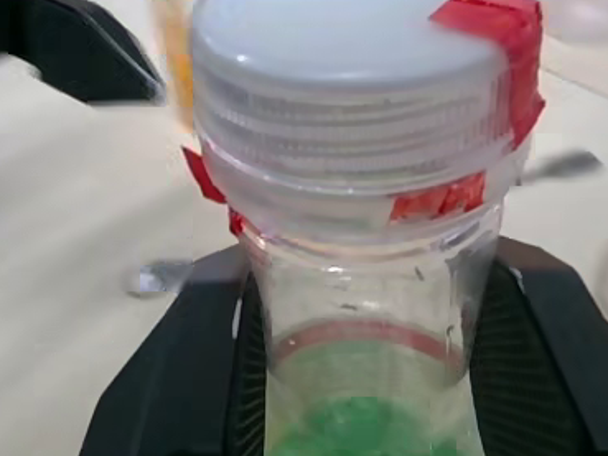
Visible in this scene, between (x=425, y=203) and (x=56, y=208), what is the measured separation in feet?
1.031

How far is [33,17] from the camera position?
0.176 meters

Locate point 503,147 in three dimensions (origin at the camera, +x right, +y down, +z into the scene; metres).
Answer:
(0.020, -0.008, 0.065)

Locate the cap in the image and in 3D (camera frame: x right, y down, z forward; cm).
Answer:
[348,65], at (0.4, -1.6, 6.1)

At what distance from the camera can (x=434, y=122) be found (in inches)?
2.40

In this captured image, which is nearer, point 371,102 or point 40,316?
point 371,102

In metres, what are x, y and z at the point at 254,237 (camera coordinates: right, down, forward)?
(-0.006, 0.001, 0.075)

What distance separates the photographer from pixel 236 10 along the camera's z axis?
7.4 cm

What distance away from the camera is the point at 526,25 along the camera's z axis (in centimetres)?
6.5

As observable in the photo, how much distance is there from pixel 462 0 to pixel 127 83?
118 mm

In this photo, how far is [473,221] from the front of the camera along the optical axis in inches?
2.70

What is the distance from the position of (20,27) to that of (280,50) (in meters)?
0.146

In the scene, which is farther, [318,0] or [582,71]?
[582,71]

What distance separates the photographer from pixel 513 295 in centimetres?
7.3

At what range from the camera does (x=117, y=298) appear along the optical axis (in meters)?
0.298

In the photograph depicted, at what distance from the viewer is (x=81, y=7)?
0.168 meters

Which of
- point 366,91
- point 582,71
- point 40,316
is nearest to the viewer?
point 366,91
